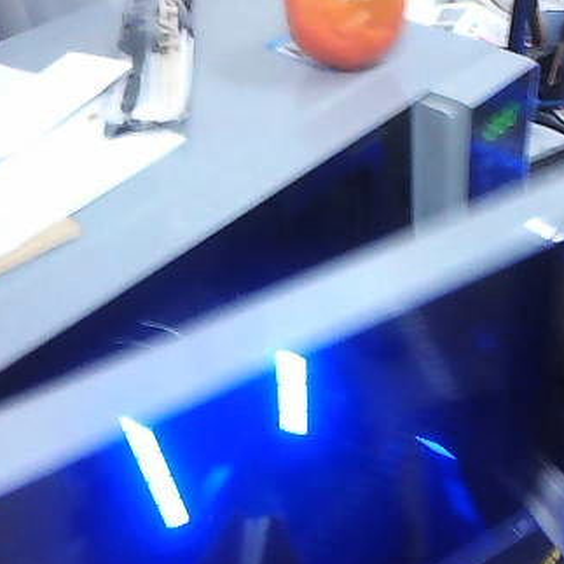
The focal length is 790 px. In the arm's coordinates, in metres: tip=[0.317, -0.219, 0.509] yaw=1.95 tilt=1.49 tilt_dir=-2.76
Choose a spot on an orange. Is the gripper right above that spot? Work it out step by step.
Orange: pixel (348, 4)
Spot straight below the gripper: below the picture
Error right in the picture ~ 0.007 m
Error up in the picture ~ 0.389 m
Picture right, in the arm's axes = (cos(yaw), sin(yaw)) = (cos(1.95), sin(1.95)) = (-0.370, 0.929)
Picture up, in the arm's axes = (-sin(yaw), cos(yaw)) = (-0.929, -0.370)
Move = error right * picture right + error up * picture up = 0.007 * (-0.370, 0.929) + 0.389 * (-0.929, -0.370) = (-0.364, -0.137) m
New position = tip + move = (0.317, -0.219) + (-0.364, -0.137) = (-0.047, -0.356) m
Length of the move = sqrt((-0.364)**2 + (-0.137)**2) = 0.389 m
Lined up (within 0.02 m)? 0.389 >= 0.02, so no
